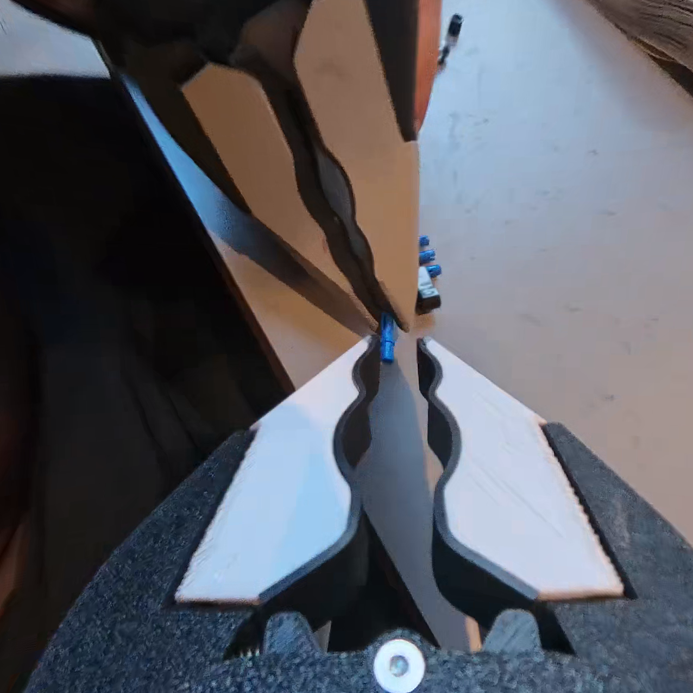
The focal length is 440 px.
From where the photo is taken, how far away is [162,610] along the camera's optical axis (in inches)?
2.43

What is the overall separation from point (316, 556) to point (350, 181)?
0.378 feet

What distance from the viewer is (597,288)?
205mm

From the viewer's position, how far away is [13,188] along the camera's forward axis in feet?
1.010

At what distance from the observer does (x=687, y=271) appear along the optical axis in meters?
0.214

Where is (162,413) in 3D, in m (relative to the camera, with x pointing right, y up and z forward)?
(-0.104, -0.040, 0.269)

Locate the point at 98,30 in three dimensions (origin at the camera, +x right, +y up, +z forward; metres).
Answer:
(-0.110, 0.142, 0.232)

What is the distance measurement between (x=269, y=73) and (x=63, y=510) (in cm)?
21.7

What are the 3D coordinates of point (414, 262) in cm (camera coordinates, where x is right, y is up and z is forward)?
(2.5, 2.9, 15.4)

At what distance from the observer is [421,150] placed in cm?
23.1

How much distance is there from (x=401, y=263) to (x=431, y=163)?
0.101m

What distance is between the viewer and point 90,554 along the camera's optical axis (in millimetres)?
221

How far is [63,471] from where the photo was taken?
0.237 metres

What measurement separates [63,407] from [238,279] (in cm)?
13.6

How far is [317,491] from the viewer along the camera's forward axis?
7.9 centimetres

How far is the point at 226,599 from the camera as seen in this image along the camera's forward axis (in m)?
0.062

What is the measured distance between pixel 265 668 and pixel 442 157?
233 millimetres
